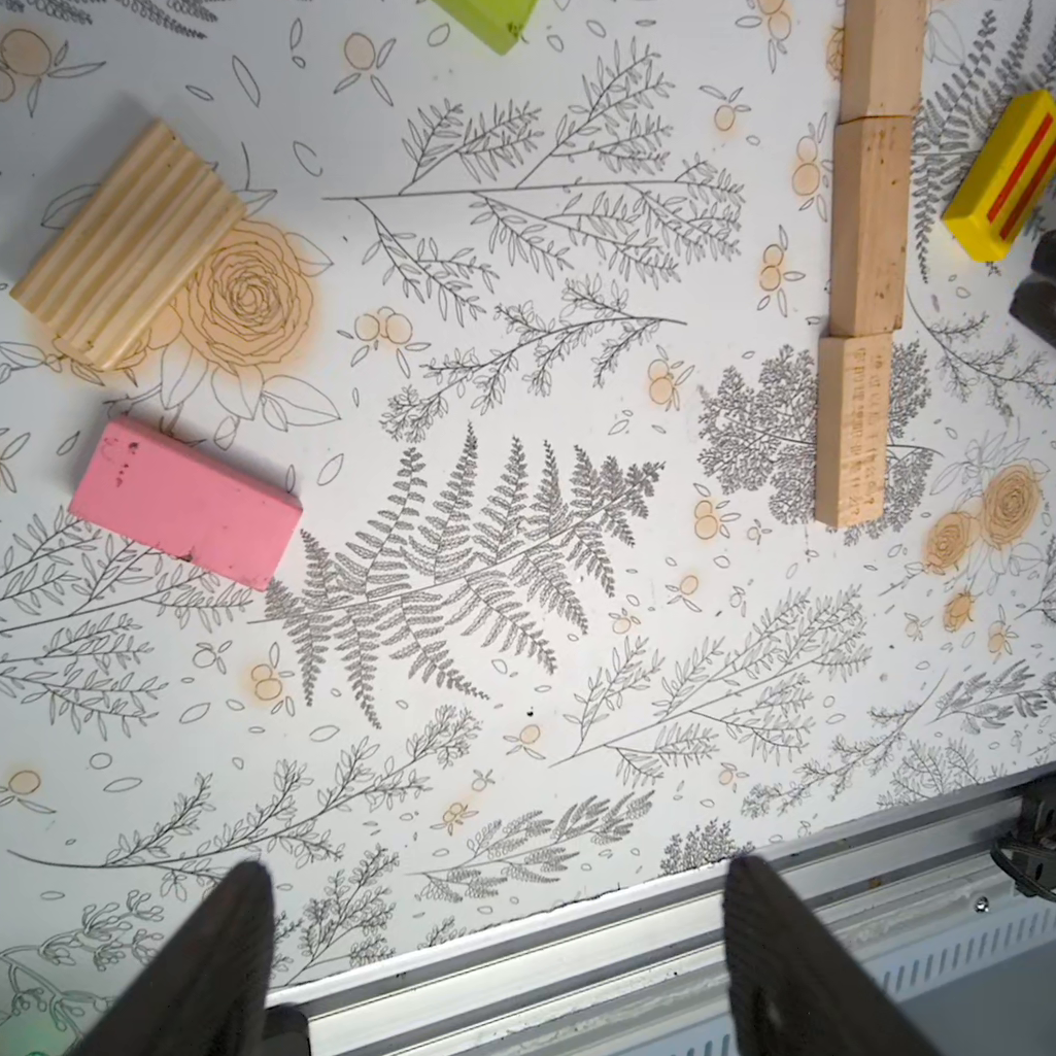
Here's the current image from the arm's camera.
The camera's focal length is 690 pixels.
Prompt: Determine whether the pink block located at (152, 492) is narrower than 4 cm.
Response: yep

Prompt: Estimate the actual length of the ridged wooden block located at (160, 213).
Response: 6.0 cm

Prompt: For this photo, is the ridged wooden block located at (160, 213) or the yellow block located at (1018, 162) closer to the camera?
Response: the ridged wooden block

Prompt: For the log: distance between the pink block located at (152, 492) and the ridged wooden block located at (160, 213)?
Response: 7.4 cm

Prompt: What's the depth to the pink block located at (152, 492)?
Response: 20.5 cm

